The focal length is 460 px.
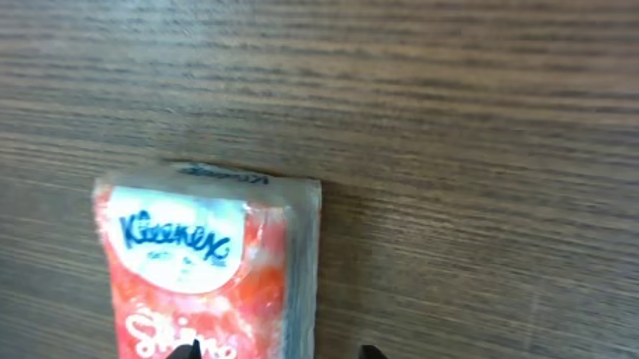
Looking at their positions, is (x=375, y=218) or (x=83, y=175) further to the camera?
(x=83, y=175)

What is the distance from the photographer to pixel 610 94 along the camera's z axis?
0.325 feet

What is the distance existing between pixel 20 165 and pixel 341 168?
11.1 cm

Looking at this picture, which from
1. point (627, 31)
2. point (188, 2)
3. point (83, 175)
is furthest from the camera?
point (83, 175)

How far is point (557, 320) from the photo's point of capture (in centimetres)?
11.5

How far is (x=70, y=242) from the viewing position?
0.492 feet

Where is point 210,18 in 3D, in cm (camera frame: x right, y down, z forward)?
(-2.8, -4.1, 11.5)

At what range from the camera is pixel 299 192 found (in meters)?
0.110

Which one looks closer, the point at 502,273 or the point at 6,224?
the point at 502,273

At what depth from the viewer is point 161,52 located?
0.121 m

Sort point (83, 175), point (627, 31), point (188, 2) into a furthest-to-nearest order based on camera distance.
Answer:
point (83, 175) > point (188, 2) > point (627, 31)

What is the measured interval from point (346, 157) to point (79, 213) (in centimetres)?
9.3

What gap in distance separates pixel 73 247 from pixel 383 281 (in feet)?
0.351

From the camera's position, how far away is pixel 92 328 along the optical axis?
159mm

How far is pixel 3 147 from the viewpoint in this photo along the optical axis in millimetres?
146

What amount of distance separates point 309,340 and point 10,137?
0.119m

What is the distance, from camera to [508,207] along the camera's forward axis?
110 millimetres

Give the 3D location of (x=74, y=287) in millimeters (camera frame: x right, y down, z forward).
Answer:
(-89, 39, 156)

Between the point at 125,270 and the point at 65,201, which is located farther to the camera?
the point at 65,201

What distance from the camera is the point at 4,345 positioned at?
177 millimetres

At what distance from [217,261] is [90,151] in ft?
0.223

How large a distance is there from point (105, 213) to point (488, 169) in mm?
91

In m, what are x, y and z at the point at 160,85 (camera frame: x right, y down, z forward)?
(-0.045, -0.026, 0.124)
